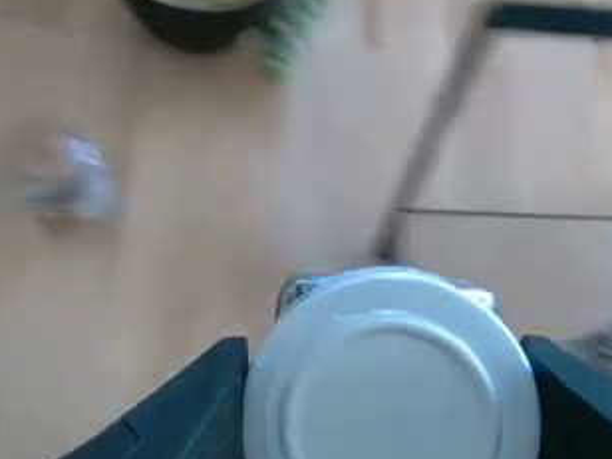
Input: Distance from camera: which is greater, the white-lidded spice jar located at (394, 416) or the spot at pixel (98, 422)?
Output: The spot at pixel (98, 422)
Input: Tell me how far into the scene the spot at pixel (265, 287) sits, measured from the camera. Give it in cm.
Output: Around 32.5 centimeters
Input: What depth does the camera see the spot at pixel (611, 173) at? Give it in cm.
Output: Around 36.1 centimeters
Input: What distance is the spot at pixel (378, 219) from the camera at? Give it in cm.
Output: Around 34.2 centimeters
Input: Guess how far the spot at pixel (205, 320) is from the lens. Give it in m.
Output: Around 0.317 meters
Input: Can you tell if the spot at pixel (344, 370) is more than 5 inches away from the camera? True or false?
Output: False
